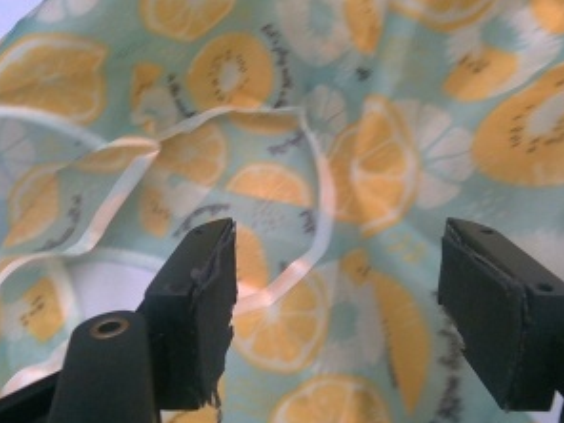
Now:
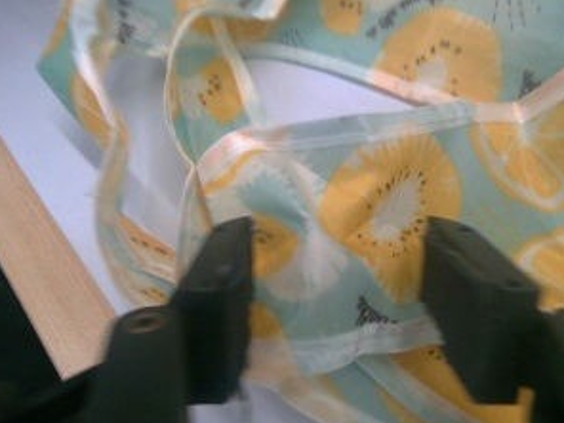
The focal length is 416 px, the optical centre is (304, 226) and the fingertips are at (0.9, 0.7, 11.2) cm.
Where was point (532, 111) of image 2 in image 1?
[275, 296]
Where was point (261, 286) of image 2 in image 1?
out of view
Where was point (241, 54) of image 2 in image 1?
[66, 266]
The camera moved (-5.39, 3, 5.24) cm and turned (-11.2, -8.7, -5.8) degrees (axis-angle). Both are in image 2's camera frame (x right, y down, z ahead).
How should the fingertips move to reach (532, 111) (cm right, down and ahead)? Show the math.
Same point in image 1: (275, 296)
Lens distortion: small
Without the rotation = (275, 296) rotated by (11.2, 8.7, 5.8) degrees = (336, 214)
Disparity in x = 336 - 532 = -196 px
Pixels from centre = 336 - 304 = 32 px
Depth = (focal length · move right - pixels from centre · move ahead) / disparity = (416 · (-5.39) - 32 · 5.24) / (-196) = (-2242.24 - 167.68) / (-196) = -2409.92 / (-196) = 12.3 cm
Right of the camera = (x - centre x) · depth / focal length = (532 - 304) · 12.3 / 416 = 6.7 cm
Down from the camera = (y - centre y) · depth / focal length = (111 - 226) · 12.3 / 416 = -3.4 cm
From the fingertips = (right, down, depth) - fingertips = (6.7, -3.4, 12.3) - (0.9, 0.7, 11.2) = (5.8, -4.1, 1.1) cm
Would closing now pinch that exact spot? no
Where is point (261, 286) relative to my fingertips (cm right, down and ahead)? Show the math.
Same point in image 1: out of view, so can't triangulate
Estimated depth ≈ 10.1 cm
Right of the camera = (x - centre x) · depth / focal length = (261 - 304) · 10.1 / 416 = -1.0 cm
Down from the camera = (y - centre y) · depth / focal length = (286 - 226) · 10.1 / 416 = 1.5 cm
From the fingertips = (right, down, depth) - fingertips = (-1.0, 1.5, 10.1) - (0.9, 0.7, 11.2) = (-1.9, 0.8, -1.1) cm
Would closing now pinch that exact spot? yes
